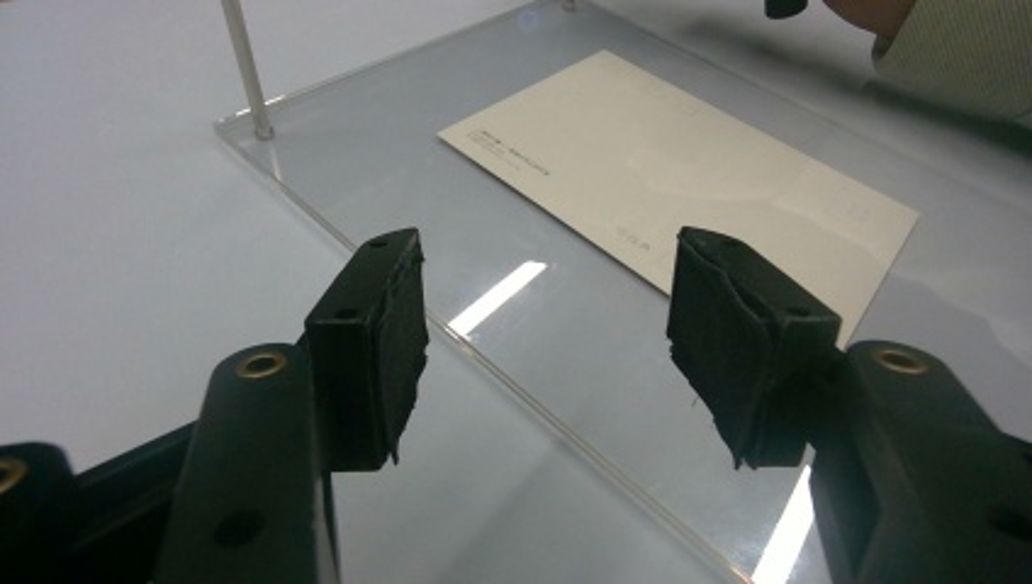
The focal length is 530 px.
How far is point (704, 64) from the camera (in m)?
0.322
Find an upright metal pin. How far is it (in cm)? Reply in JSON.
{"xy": [244, 66], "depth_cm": 19.8}
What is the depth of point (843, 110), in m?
0.307
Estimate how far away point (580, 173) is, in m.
0.237
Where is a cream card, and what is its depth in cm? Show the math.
Position in the image: (680, 171)
Edge pixels: (501, 102), (870, 294)
Size in the image = sqrt((870 - 501)^2 + (294 - 102)^2) = 416 px
Physical size ≈ 18.7 cm
Distance from the camera = focal length * physical size / size in the image = 530 * 18.7 / 416 = 23.8 cm
